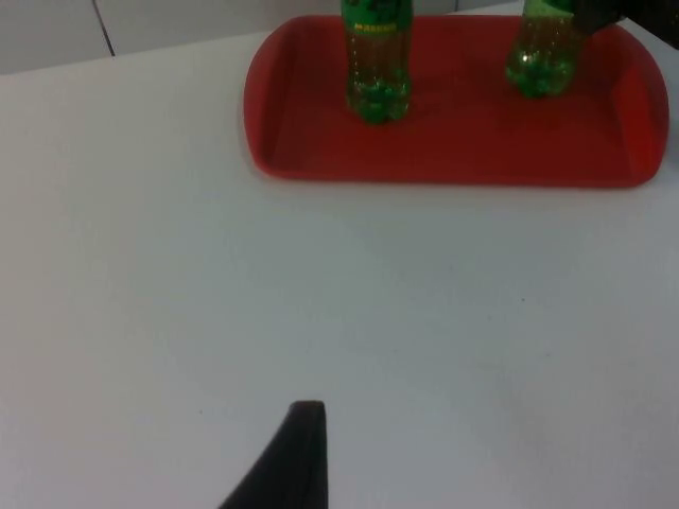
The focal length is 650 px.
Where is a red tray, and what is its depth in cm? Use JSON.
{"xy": [470, 129], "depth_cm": 60.8}
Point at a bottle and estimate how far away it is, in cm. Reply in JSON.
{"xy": [378, 25], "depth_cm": 53.7}
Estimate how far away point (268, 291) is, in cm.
50.3
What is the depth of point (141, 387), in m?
0.454
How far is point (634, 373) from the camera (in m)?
0.446
